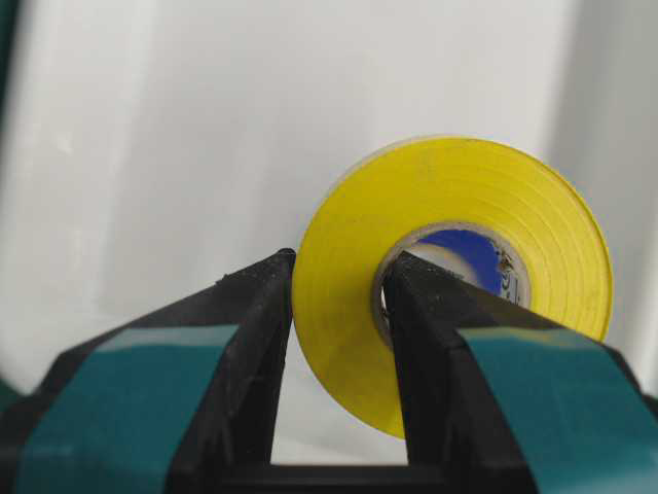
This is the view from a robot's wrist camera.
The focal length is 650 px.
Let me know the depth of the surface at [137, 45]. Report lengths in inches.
10.0 inches.
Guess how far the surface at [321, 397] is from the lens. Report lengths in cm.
24.5 centimeters.
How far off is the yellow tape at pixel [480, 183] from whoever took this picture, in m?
0.131 meters.
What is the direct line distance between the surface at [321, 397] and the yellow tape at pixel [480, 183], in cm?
13.7 centimeters.
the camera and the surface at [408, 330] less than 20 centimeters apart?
Yes.
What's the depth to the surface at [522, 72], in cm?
24.6 centimeters.
